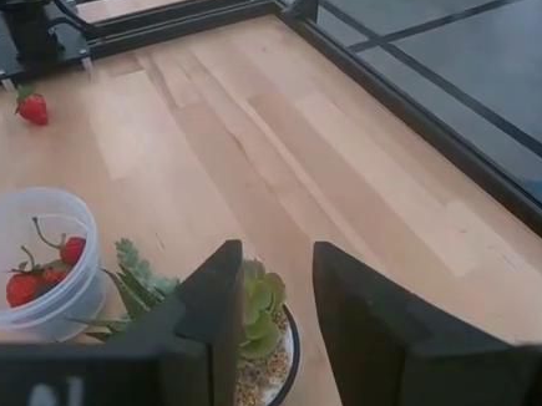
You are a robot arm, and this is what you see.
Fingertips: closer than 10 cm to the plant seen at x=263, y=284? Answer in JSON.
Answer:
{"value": false}
